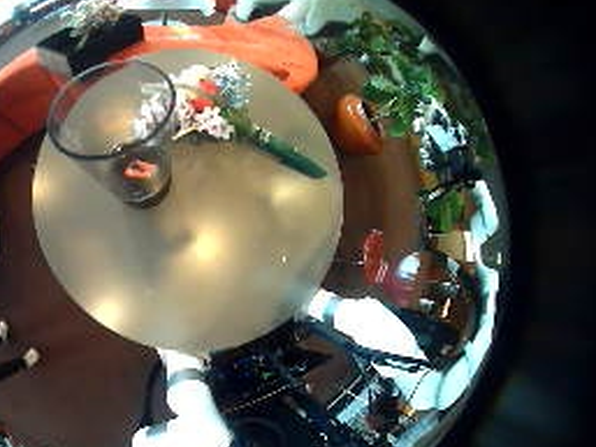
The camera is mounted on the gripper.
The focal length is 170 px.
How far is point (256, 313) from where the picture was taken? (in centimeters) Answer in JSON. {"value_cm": 42}
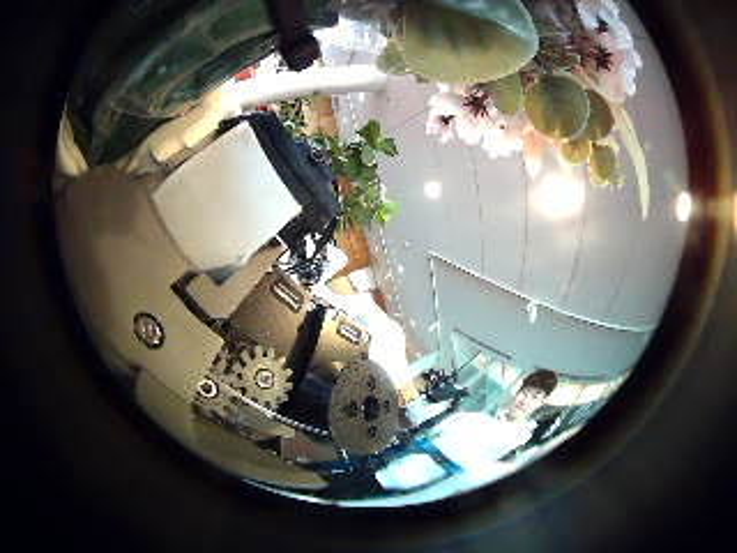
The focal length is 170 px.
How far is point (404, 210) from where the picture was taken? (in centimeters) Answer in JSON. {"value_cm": 373}
